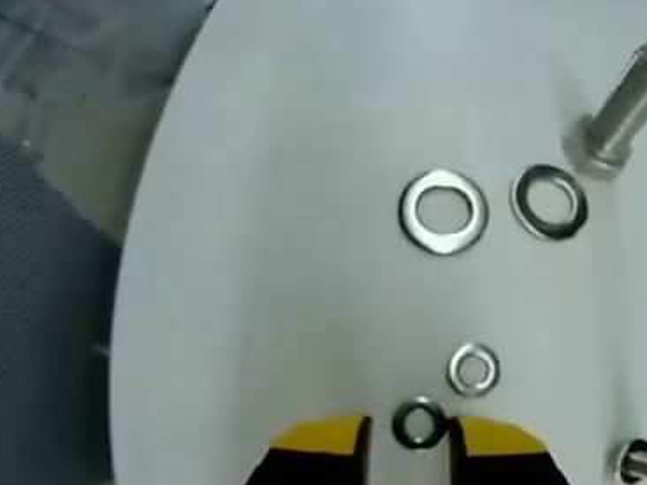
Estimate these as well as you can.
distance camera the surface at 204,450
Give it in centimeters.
12 centimeters
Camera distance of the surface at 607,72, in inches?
6 inches
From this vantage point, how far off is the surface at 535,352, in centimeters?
11 centimeters
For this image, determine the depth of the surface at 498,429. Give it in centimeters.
8 centimeters
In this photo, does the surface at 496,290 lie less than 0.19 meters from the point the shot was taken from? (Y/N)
Y
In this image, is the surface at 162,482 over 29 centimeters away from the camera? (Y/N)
N
